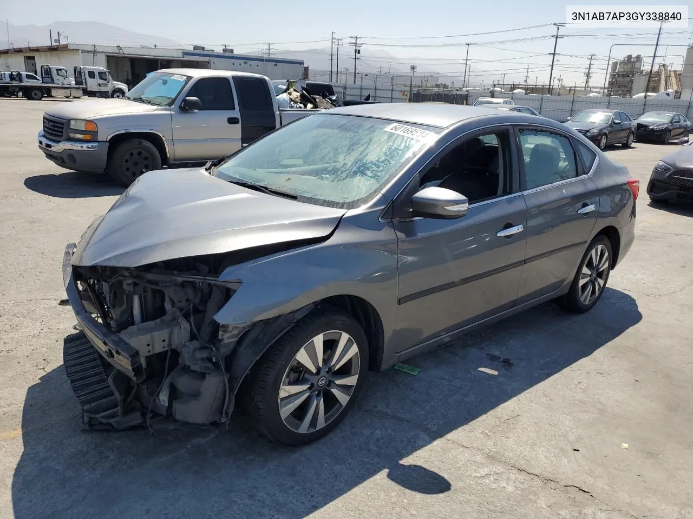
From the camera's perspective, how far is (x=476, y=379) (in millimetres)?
3762

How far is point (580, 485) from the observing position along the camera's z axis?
9.23 ft

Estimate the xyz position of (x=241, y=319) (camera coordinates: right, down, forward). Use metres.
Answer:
(-0.48, 0.27, 2.47)

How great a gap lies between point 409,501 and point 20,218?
6.27 meters

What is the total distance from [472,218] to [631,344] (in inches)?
81.7

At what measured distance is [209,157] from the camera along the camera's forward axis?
30.3 feet

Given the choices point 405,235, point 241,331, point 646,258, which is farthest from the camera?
point 646,258

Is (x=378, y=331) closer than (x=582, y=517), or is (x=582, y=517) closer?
(x=582, y=517)

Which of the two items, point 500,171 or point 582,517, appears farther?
point 500,171

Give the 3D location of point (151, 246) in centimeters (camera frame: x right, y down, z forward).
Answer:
(-95, -6, 263)

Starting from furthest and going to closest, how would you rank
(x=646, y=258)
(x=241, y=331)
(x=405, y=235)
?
(x=646, y=258)
(x=405, y=235)
(x=241, y=331)

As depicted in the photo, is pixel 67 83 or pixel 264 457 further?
pixel 67 83

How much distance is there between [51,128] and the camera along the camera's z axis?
8.55 meters

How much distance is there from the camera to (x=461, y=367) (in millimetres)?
3900

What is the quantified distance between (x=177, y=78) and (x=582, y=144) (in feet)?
23.0

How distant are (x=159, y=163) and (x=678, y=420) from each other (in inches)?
307

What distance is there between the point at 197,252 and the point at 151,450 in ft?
3.68

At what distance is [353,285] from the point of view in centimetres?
284

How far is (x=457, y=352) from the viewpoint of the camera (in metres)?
4.13

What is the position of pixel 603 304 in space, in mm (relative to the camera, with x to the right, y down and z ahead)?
(2506, 435, 5258)

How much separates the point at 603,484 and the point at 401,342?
1.30 meters

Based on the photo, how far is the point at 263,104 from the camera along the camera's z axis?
9.49 metres

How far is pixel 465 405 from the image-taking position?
11.3ft
